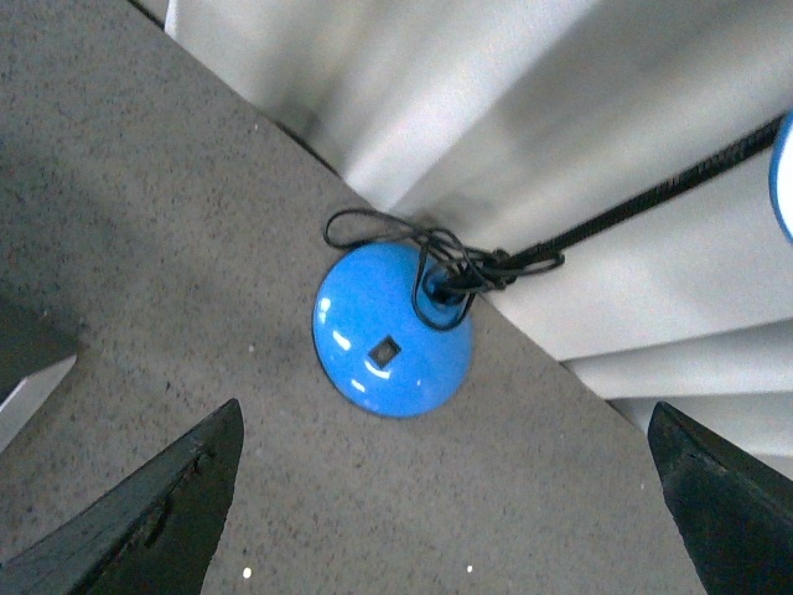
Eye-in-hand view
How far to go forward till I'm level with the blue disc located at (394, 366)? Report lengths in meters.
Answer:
Approximately 0.206 m.
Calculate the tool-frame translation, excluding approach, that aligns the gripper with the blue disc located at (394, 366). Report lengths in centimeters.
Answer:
Move the gripper 1.0 cm to the left and 14.5 cm down.
